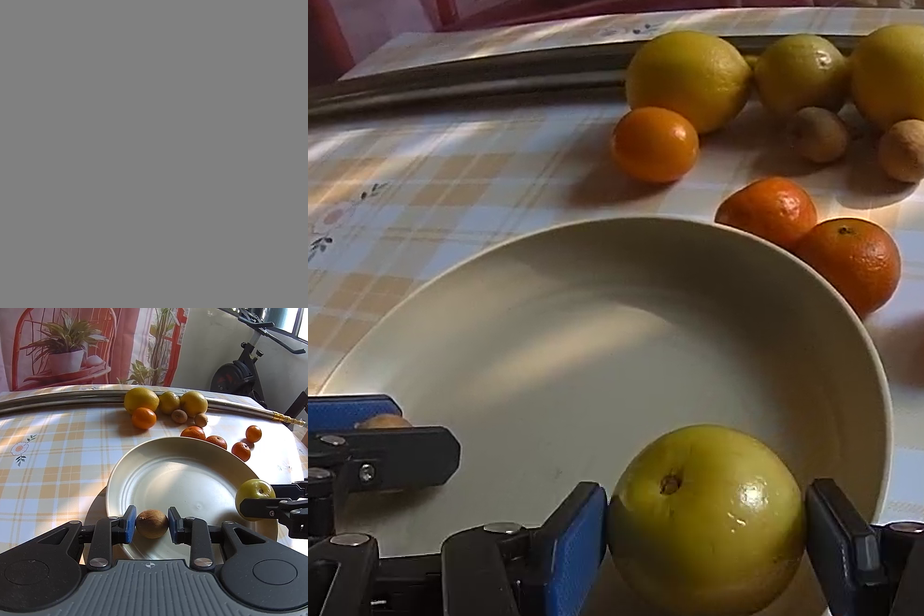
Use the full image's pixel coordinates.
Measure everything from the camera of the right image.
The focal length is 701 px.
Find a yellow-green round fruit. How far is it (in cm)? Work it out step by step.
Position in the image: (708, 521)
Endpoints: (608, 523), (803, 523)
Span in the image = 803 - 608 = 195 px
True span ≈ 3.7 cm
Depth = focal length · true span / span in the image = 701 · 3.7 / 195 = 13.3 cm
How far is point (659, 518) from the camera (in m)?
0.125
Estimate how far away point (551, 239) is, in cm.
26.7
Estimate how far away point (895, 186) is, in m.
0.296
